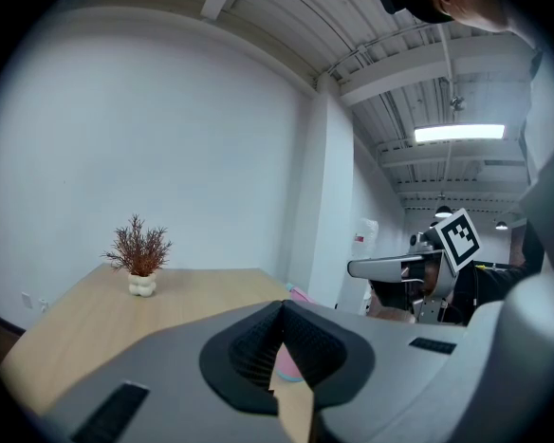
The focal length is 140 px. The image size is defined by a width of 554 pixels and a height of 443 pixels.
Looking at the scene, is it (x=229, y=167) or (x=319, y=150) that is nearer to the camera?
(x=229, y=167)

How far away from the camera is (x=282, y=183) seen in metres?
1.26

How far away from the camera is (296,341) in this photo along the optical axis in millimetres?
77

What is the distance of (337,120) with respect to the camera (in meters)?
1.37

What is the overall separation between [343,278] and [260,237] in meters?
1.22

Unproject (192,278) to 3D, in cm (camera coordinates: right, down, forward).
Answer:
(-47.6, 31.1, 70.2)

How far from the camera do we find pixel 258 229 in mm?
1131

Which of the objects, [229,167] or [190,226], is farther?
[229,167]

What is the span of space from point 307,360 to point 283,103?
5.561 feet

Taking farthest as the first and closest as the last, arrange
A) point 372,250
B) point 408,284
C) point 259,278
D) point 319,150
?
point 372,250 > point 319,150 > point 259,278 > point 408,284

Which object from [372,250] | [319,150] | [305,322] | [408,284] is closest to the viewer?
[305,322]

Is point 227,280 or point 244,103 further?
point 244,103

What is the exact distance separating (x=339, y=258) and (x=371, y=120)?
98.06 inches

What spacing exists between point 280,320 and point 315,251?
1159 millimetres

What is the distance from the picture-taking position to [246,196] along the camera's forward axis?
1.06 m

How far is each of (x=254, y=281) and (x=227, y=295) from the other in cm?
24.9

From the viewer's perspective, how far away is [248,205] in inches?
41.99

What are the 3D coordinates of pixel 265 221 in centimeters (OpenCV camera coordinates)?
(-9.7, 0.0, 116.6)

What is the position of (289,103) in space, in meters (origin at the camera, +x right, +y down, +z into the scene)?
(0.117, -1.220, 1.252)

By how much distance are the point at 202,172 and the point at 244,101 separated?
0.70 metres

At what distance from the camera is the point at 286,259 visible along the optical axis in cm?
131.5

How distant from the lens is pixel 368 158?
7.784 ft

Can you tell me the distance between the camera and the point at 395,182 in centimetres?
335.1
